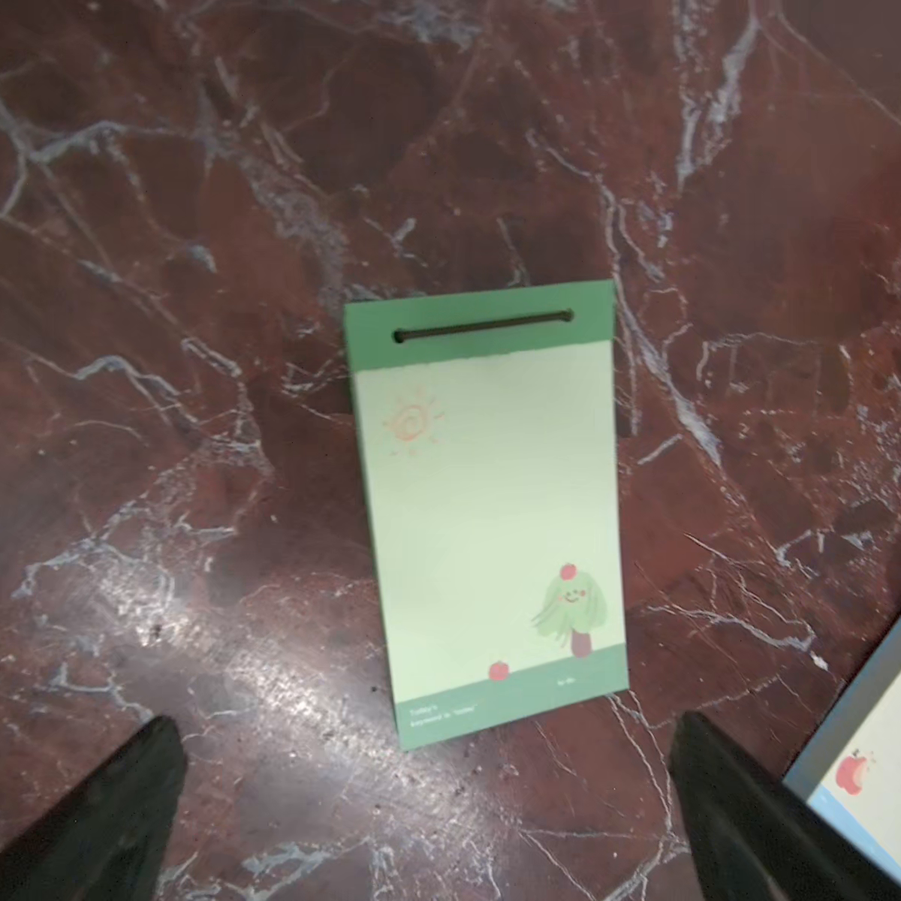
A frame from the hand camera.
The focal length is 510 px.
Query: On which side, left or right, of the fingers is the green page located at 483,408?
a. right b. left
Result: a.
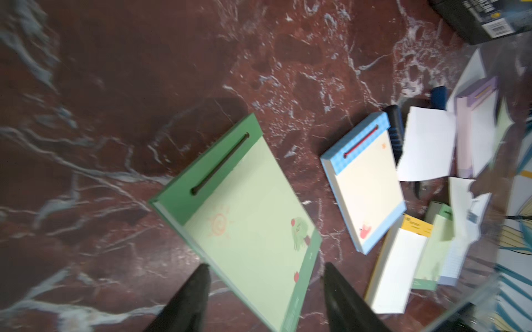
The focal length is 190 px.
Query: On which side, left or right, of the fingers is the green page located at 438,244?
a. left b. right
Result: b.
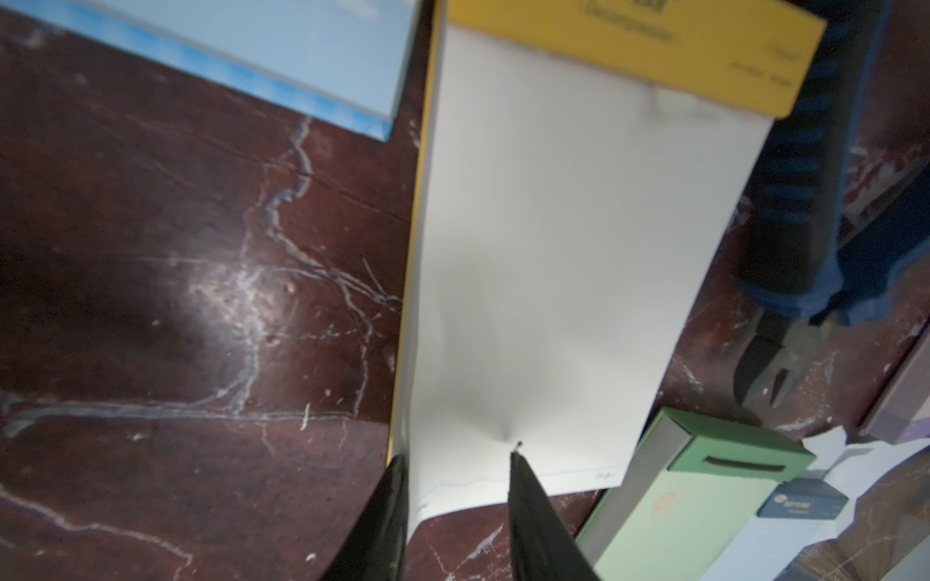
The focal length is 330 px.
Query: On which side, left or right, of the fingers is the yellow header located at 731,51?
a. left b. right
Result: b.
